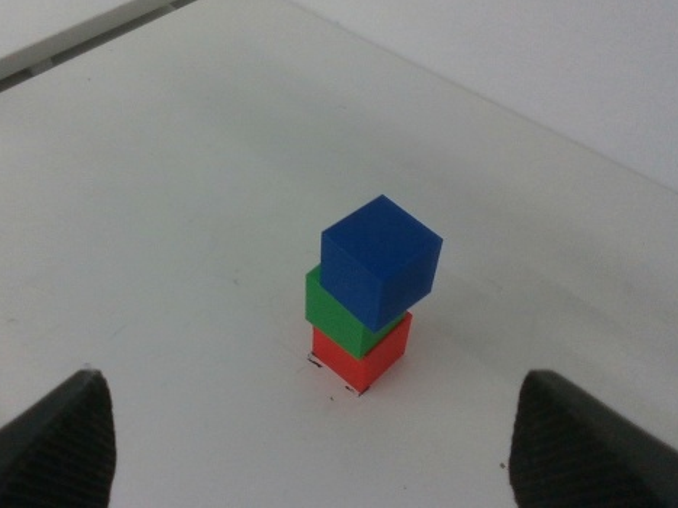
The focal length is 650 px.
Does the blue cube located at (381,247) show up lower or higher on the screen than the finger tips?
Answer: Higher.
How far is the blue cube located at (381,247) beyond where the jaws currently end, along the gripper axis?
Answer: Approx. 256 mm.
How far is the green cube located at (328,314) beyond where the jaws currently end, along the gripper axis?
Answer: Approx. 294 mm.
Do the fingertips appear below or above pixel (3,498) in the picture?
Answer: Above.
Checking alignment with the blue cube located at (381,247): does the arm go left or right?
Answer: Right.
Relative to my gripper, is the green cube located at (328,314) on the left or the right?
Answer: Right.
